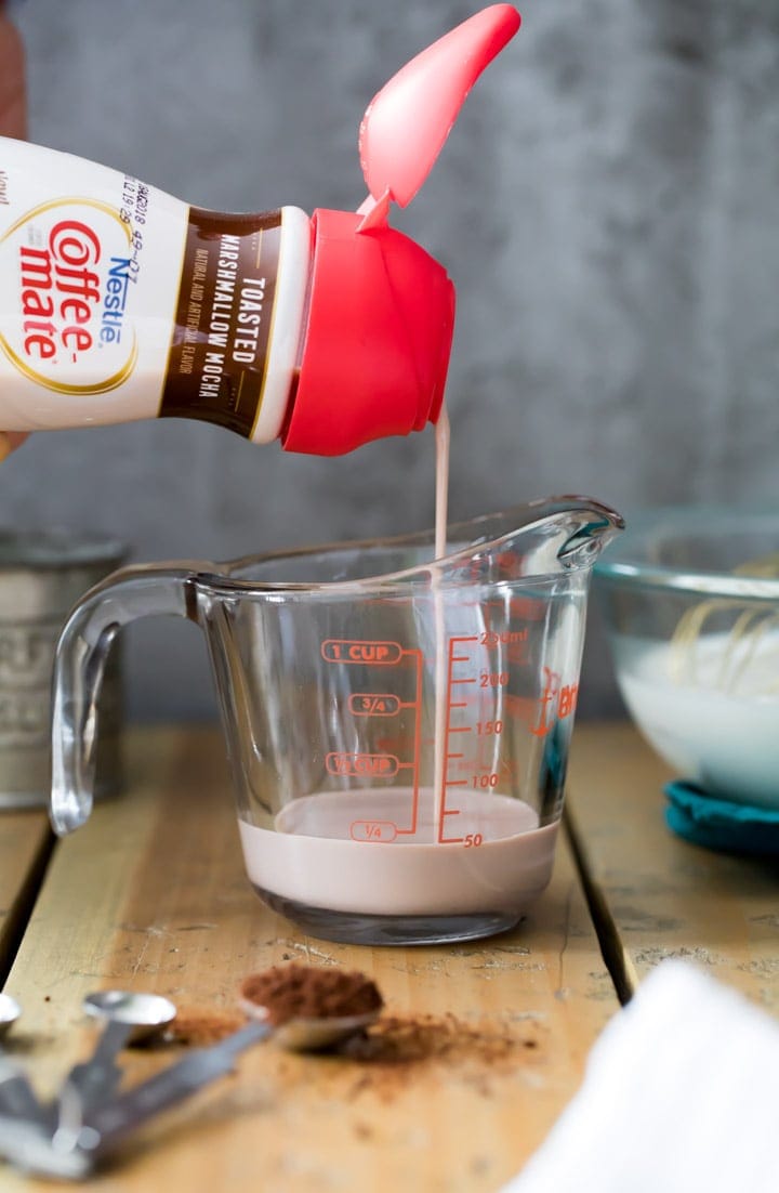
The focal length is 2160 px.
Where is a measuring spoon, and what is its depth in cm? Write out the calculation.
Pixel: (206, 1073)
Endpoints: (71, 1137), (377, 1010)
Size in pixels = sqrt((377 - 71)**2 + (1137 - 1010)**2) = 331 px
Physical size ~ 6.9 cm
Depth = focal length * physical size / size in pixels = 2160 * 6.9 / 331 = 45.0 cm
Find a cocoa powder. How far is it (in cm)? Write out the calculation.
Pixel: (311, 993)
Endpoints: (240, 991), (381, 995)
Size in pixels = sqrt((381 - 240)**2 + (995 - 991)**2) = 141 px
Physical size ~ 3.1 cm
Depth = focal length * physical size / size in pixels = 2160 * 3.1 / 141 = 47.5 cm
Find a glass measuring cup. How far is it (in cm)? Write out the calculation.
Pixel: (375, 712)
Endpoints: (56, 722), (571, 712)
Size in pixels = sqrt((571 - 56)**2 + (722 - 712)**2) = 515 px
Physical size ~ 12.5 cm
Depth = focal length * physical size / size in pixels = 2160 * 12.5 / 515 = 52.4 cm
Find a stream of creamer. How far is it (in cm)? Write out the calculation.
Pixel: (439, 613)
Endpoints: (439, 839), (443, 406)
Size in pixels = sqrt((443 - 439)**2 + (839 - 406)**2) = 433 px
Physical size ~ 10.5 cm
Depth = focal length * physical size / size in pixels = 2160 * 10.5 / 433 = 52.4 cm
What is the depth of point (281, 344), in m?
0.505
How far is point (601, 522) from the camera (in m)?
0.525
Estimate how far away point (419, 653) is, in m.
0.519
